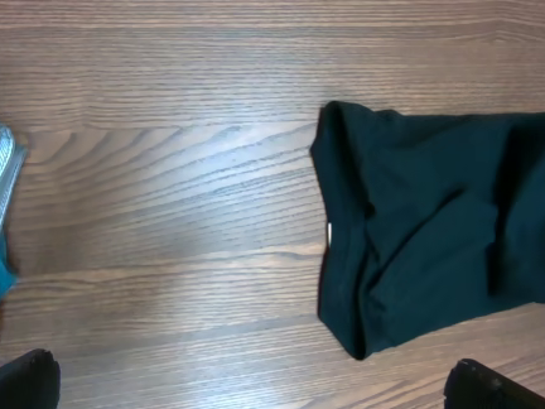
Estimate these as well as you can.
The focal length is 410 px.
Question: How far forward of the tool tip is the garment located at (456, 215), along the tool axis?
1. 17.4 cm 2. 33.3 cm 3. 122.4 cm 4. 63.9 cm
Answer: 2

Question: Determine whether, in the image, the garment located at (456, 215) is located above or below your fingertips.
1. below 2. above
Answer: 2

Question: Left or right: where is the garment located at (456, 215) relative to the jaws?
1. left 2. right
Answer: 2

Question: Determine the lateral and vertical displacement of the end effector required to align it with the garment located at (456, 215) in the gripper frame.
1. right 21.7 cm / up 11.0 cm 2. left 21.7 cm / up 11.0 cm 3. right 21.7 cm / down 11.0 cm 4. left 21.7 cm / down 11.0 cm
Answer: 3

